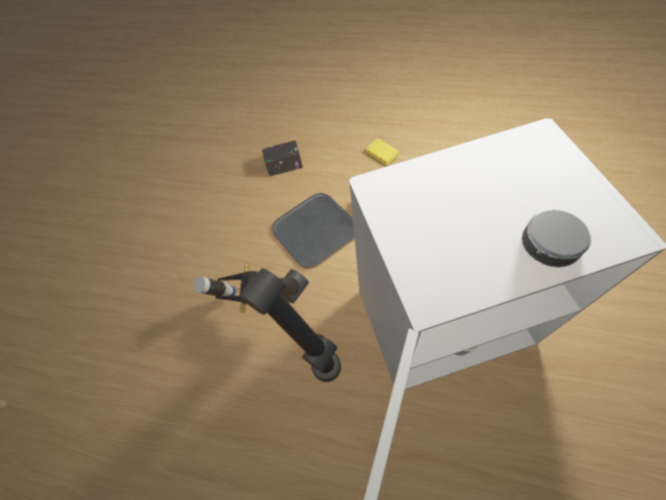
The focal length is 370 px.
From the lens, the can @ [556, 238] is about 20.8 inches away.
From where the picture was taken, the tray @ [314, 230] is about 47.9 inches away.
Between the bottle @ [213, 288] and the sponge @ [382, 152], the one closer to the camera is the bottle.
